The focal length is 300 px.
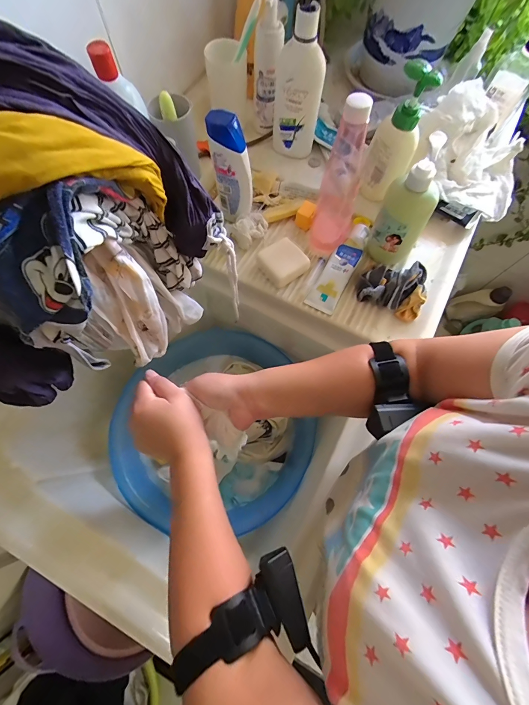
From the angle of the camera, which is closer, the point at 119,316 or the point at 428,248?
the point at 119,316

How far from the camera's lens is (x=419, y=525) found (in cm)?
22.2

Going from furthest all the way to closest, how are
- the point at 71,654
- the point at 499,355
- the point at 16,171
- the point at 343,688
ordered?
the point at 71,654, the point at 499,355, the point at 343,688, the point at 16,171

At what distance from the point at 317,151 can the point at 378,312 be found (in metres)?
0.351

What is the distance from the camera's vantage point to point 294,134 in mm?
538

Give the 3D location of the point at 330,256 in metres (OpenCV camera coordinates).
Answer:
(0.112, -0.163, 0.516)

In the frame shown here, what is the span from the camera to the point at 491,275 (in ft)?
4.351

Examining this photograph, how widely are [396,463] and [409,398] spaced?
92mm

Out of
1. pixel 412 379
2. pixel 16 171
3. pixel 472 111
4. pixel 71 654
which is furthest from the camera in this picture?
pixel 71 654

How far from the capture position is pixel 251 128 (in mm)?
602

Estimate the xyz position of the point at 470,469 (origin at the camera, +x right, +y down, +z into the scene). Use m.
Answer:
(0.145, 0.083, 0.214)

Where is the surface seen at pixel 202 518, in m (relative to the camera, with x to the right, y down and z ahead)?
(-0.061, 0.163, 0.298)

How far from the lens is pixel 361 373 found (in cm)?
33.4

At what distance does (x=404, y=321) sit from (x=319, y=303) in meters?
0.133

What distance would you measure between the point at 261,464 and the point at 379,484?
0.376 meters

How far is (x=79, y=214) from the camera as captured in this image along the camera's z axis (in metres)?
0.195

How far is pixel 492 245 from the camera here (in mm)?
1206

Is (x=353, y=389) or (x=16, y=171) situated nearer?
(x=16, y=171)

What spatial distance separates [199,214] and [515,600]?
1.151 ft

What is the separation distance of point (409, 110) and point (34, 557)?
782 millimetres

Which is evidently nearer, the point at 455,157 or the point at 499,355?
the point at 499,355

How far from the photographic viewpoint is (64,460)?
529mm

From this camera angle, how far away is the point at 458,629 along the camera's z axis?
169 mm
